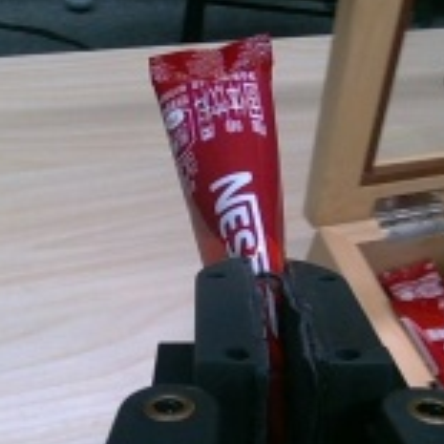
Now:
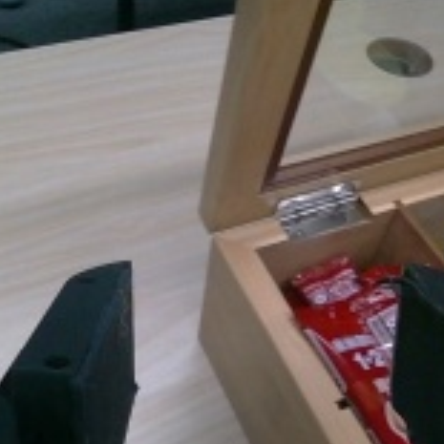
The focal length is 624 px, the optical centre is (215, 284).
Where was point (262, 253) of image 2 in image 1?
[362, 248]
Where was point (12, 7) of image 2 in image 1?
[81, 11]
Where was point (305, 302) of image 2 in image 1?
[394, 297]
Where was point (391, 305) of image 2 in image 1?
out of view
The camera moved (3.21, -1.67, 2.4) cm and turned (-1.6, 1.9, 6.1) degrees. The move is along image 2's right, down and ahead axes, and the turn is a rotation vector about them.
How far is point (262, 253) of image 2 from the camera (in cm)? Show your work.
Match in image 1: (362, 248)
Lens distortion: small
Corrected for the turn = (362, 248) rotated by (1.6, -1.9, -6.1) degrees = (335, 217)
Shift in x = 335 - 262 = 73 px
Pixels from centre = 335 - 215 = 120 px
Depth = (focal length * move right - pixels from centre * move ahead) / shift = (624 * 3.21 - 120 * 2.4) / 73 = (2003.04 - 288) / 73 = 1715.04 / 73 = 23.5 cm
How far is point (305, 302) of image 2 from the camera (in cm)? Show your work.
Match in image 1: (394, 297)
Lens distortion: small
Corrected for the turn = (394, 297) rotated by (1.6, -1.9, -6.1) degrees = (371, 262)
Shift in x = 371 - 305 = 66 px
Pixels from centre = 371 - 215 = 156 px
Depth = (focal length * move right - pixels from centre * move ahead) / shift = (624 * 3.21 - 156 * 2.4) / 66 = (2003.04 - 374.4) / 66 = 1628.64 / 66 = 24.7 cm
